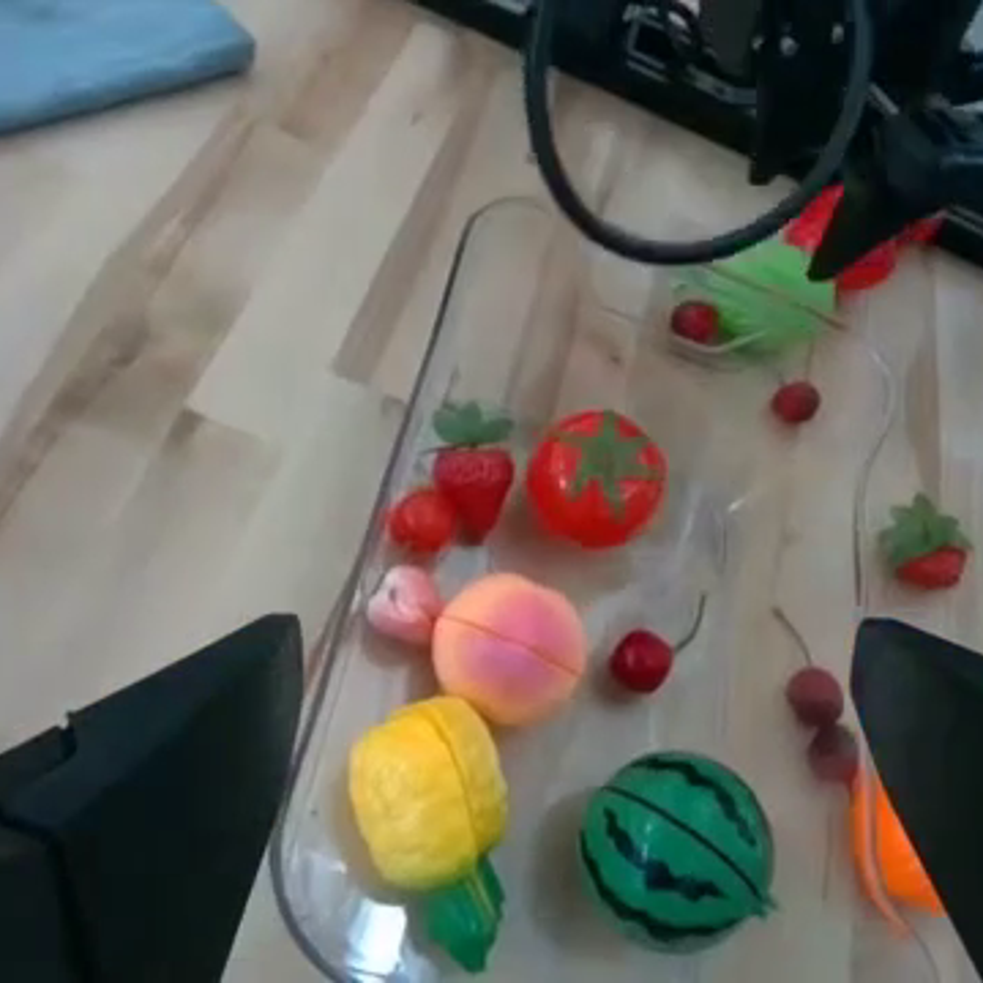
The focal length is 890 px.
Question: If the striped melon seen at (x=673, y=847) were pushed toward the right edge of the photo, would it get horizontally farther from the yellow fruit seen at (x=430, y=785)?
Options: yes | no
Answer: yes

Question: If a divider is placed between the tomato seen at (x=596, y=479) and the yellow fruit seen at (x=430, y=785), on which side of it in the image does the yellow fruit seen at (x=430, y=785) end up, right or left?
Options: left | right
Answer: left

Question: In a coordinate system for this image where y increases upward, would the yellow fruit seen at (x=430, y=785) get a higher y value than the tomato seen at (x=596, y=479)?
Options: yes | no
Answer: no

